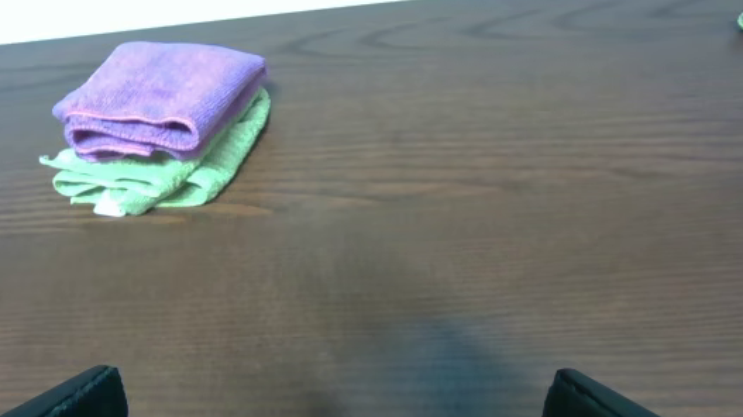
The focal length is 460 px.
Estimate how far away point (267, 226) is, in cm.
30.9
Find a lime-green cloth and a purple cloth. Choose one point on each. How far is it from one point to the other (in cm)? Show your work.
Lime-green cloth: at (131, 185), depth: about 31.0 cm
Purple cloth: at (165, 93), depth: about 30.9 cm
Offset in the image plane: about 6.6 cm
Depth offset = 31.0 - 30.9 = 0.1 cm
Total distance = sqrt(offset in the image plane^2 + depth offset^2) = sqrt(6.6^2 + 0.1^2) = 6.6 cm
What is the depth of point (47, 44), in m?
0.555
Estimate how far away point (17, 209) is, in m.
0.343
